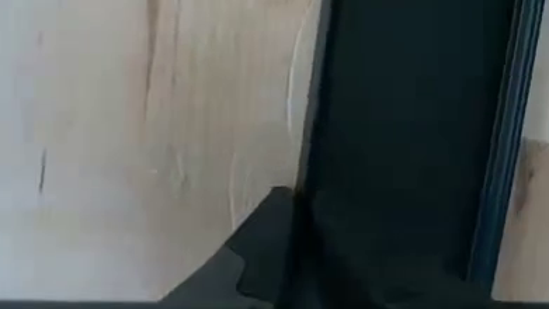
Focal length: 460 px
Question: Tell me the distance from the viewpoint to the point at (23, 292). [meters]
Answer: 0.099 m

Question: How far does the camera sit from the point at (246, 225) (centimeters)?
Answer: 8.4 cm

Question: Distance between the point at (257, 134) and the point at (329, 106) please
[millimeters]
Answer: 17 mm

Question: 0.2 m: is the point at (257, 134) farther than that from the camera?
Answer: nope

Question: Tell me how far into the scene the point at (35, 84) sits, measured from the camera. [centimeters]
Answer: 9.1 cm

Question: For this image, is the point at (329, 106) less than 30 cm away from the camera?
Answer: yep

